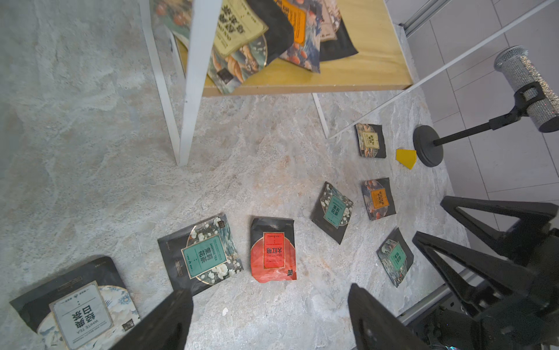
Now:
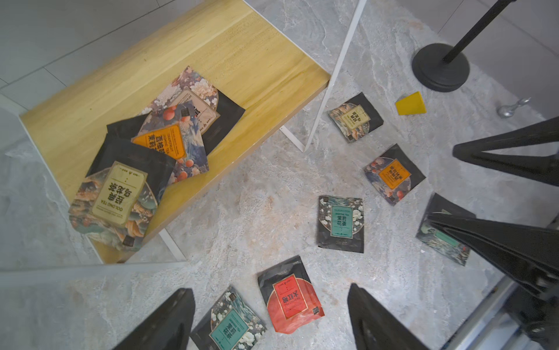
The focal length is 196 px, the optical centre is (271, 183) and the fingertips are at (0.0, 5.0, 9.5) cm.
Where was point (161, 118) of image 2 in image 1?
out of view
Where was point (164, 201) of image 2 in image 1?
[268, 68]
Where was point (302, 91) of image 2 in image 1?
[393, 77]
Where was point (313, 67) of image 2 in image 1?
[404, 66]
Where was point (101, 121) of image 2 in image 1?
out of view
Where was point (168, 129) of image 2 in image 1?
[296, 8]
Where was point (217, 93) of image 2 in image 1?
[340, 20]
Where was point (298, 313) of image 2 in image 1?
[275, 268]
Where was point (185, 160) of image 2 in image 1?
[301, 49]
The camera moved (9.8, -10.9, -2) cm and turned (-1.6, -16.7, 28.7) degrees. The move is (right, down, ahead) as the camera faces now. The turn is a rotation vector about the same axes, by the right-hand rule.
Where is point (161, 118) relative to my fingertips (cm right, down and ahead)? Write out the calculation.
In image 1: out of view, so can't triangulate
Depth ≈ 19.7 cm
Right of the camera ≈ -11.1 cm
Down from the camera ≈ -6.1 cm
From the fingertips = (right, down, depth) - fingertips = (-11.1, -6.1, 19.7) - (0.0, 5.0, 9.5) = (-11.1, -11.1, 10.2) cm
Between the fingers? no
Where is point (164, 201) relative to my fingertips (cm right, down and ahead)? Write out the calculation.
In image 1: (268, 68)
Lens distortion: small
Without the rotation = (268, 68) rotated by (1.6, 16.7, -28.7) degrees = (266, 63)
Disparity in y = 63 - 201 = -138 px
Pixels from centre = 63 - 183 = -120 px
Depth = (focal length × move down - pixels from centre × move ahead) / disparity = (196 × (-10.9) - (-120) × (-2)) / (-138) = (-2136.4 - 240) / (-138) = -2376.4 / (-138) = 17.2 cm
Right of the camera ≈ -9.4 cm
Down from the camera ≈ 1.4 cm
From the fingertips = (right, down, depth) - fingertips = (-9.4, 1.4, 17.2) - (0.0, 5.0, 9.5) = (-9.4, -3.6, 7.7) cm
Between the fingers? no
